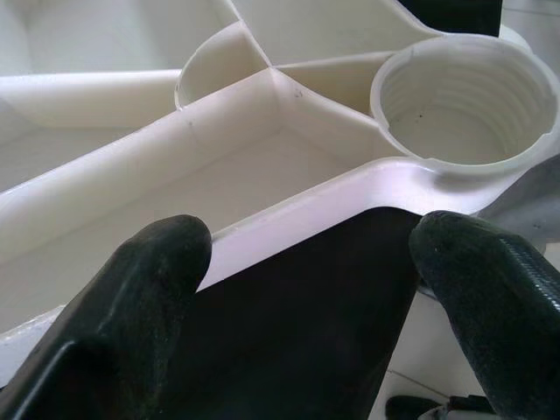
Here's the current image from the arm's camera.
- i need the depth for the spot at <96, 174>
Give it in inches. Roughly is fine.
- 6 in
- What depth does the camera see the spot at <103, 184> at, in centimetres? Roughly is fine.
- 16 cm
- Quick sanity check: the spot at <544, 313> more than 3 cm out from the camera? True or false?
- True
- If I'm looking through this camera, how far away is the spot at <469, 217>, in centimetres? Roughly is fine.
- 9 cm
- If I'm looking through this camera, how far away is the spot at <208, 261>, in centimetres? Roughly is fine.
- 10 cm
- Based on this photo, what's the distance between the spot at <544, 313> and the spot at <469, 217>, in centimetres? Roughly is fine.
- 3 cm
